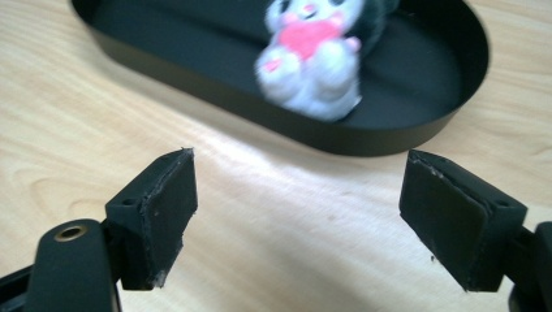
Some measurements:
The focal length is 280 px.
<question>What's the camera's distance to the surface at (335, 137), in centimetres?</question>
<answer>Around 15.0 cm</answer>
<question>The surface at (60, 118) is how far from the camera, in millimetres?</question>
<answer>Around 184 mm</answer>
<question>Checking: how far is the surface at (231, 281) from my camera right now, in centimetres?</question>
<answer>Around 13.4 cm</answer>
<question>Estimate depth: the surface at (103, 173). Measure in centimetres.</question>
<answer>Around 16.3 cm</answer>
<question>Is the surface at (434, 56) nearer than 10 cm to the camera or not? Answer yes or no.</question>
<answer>No</answer>
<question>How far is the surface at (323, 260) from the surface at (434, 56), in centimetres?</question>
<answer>Around 16.4 cm</answer>
